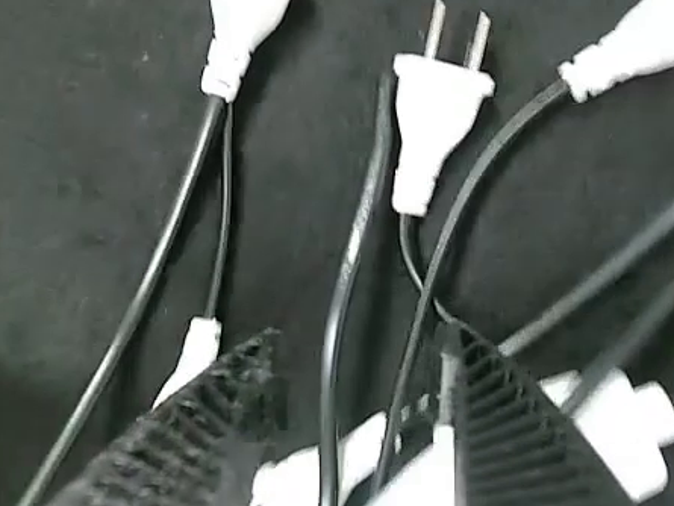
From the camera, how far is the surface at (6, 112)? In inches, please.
8.2 in
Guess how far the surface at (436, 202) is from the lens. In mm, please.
186 mm
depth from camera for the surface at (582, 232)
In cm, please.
18.0 cm
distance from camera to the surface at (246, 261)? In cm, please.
19.4 cm
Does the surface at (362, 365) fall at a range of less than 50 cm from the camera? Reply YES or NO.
YES
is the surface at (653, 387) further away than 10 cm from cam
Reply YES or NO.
YES
